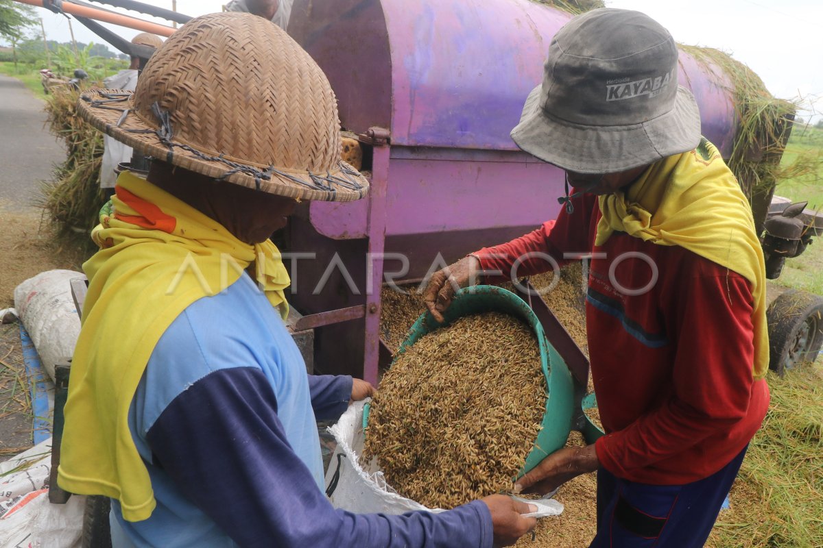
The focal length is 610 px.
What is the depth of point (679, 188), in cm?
97.8
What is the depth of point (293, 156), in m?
0.79
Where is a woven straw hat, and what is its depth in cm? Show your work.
Pixel: (234, 109)
Endpoints: (86, 92), (367, 181)
Apparent size = sqrt((367 - 86)**2 + (181 - 92)**2) = 295 px
Actual size ~ 36.2 cm
Distance from the camera = focal length * actual size / apparent size = 610 * 36.2 / 295 = 74.9 cm
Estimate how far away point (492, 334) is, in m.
1.30
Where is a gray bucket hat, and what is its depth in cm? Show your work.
Pixel: (608, 97)
Endpoints: (521, 148), (675, 56)
Apparent size = sqrt((675 - 521)**2 + (148 - 56)**2) = 179 px
Actual size ~ 27.8 cm
Distance from the camera = focal length * actual size / apparent size = 610 * 27.8 / 179 = 94.7 cm
